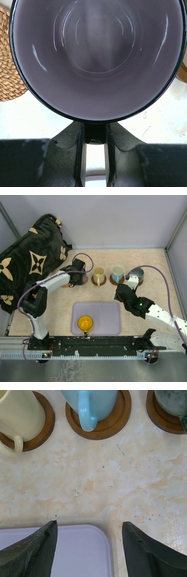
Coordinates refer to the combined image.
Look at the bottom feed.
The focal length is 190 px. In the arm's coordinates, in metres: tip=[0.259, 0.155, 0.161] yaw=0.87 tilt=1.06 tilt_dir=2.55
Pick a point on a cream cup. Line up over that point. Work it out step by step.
Cream cup: at (3, 405)
Spot straight below the gripper: (109, 530)
Gap right in the picture ≈ -0.120 m
Gap up in the picture ≈ 0.151 m
Picture right, in the arm's axes = (cos(yaw), sin(yaw)) = (cos(0.87), sin(0.87)) = (0.645, 0.764)
Picture up, in the arm's axes = (-sin(yaw), cos(yaw)) = (-0.764, 0.645)
Move = gap right × picture right + gap up × picture up = -0.120 × (0.645, 0.764) + 0.151 × (-0.764, 0.645) = (-0.193, 0.006) m
Target = tip + move = (0.259, 0.155) + (-0.193, 0.006) = (0.066, 0.161) m
Distance to move = √((-0.193)² + 0.006²) = 0.193 m
Lined up to begin with (within 0.02 m)? 0.193 ≥ 0.02, so no
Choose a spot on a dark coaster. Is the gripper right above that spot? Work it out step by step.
Dark coaster: at (49, 423)
Spot straight below the gripper: (109, 530)
Gap right in the picture ≈ -0.098 m
Gap up in the picture ≈ 0.178 m
Picture right, in the arm's axes = (cos(yaw), sin(yaw)) = (cos(0.87), sin(0.87)) = (0.645, 0.764)
Picture up, in the arm's axes = (-sin(yaw), cos(yaw)) = (-0.764, 0.645)
Move = gap right × picture right + gap up × picture up = -0.098 × (0.645, 0.764) + 0.178 × (-0.764, 0.645) = (-0.199, 0.040) m
Target = tip + move = (0.259, 0.155) + (-0.199, 0.040) = (0.060, 0.195) m
Distance to move = √((-0.199)² + 0.040²) = 0.203 m
Lined up (within 0.02 m)? 0.203 ≥ 0.02, so no
